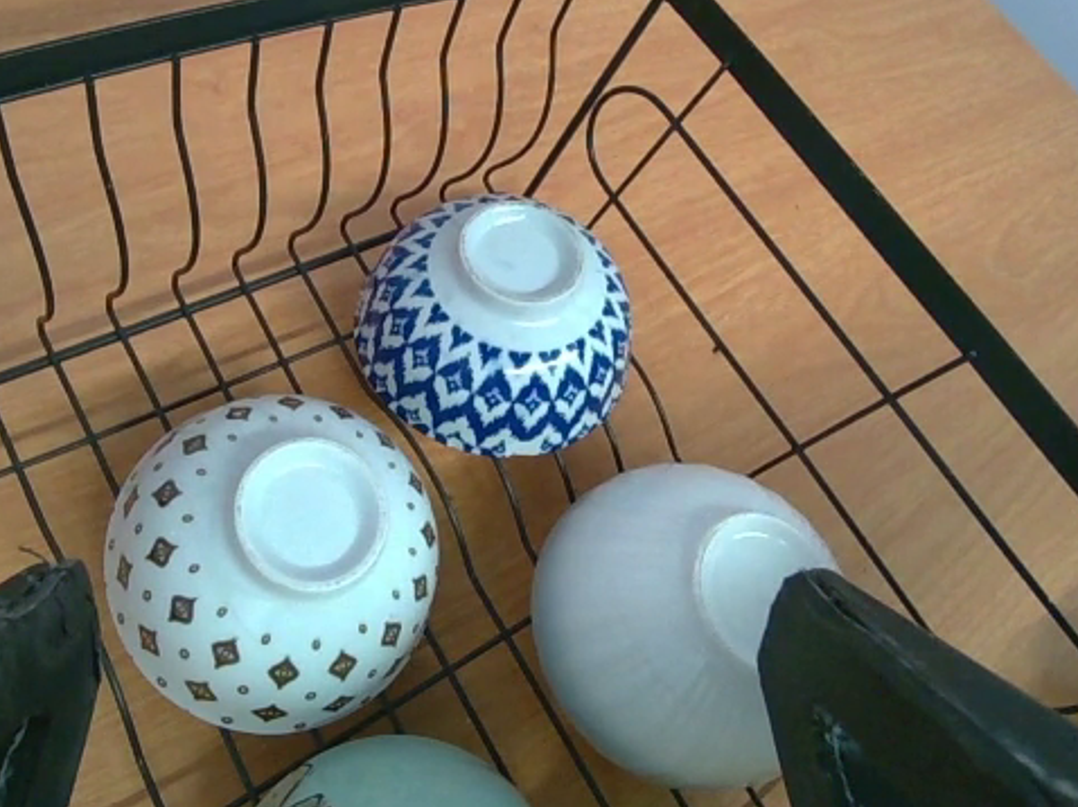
### How far should the jaws open to grab the blue-and-white bowl located at [492, 321]?
Approximately 10.5 centimeters.

### What is the true 3D distance from the blue-and-white bowl located at [492, 321] to the plain white bowl located at [664, 569]?
Approximately 10.3 centimeters.

